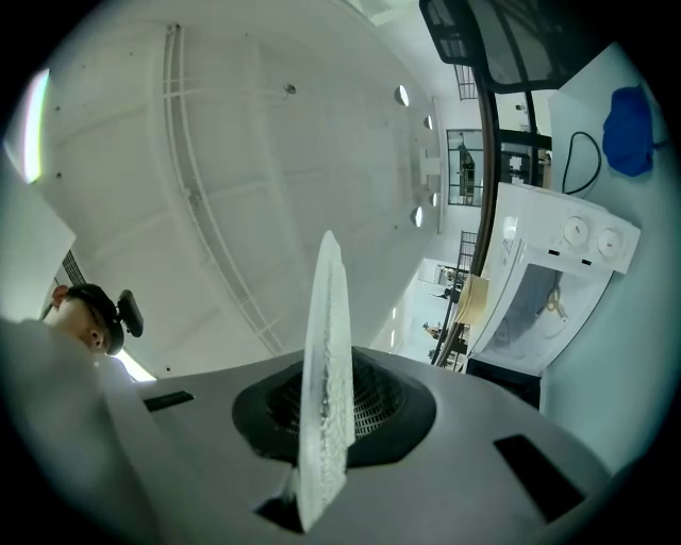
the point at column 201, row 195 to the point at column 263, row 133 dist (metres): 1.32
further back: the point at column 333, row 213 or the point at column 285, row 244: point at column 333, row 213
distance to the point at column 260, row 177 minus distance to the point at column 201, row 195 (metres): 0.58
